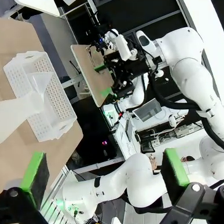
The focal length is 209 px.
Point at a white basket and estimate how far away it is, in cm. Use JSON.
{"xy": [57, 108], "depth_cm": 80.2}
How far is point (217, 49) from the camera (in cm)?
399.9
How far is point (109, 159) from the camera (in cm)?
202.0
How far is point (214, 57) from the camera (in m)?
4.053
